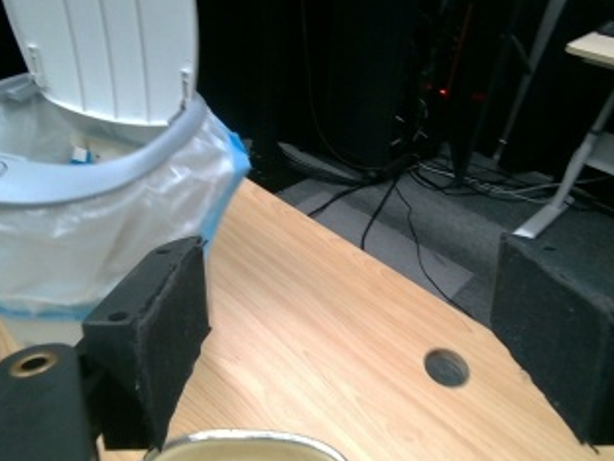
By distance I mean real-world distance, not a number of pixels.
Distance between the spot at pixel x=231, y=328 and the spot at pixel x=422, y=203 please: ~1.5 metres.
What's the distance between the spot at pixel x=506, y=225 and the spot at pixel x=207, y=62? ~1.4 metres.
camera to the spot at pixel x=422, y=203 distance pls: ~1.9 metres.
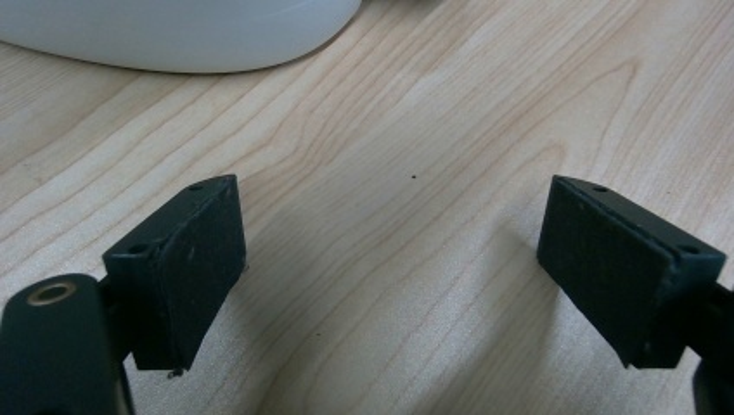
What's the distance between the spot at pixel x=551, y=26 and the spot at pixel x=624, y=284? ~0.1 metres.
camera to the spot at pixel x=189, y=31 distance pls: ~0.1 metres.
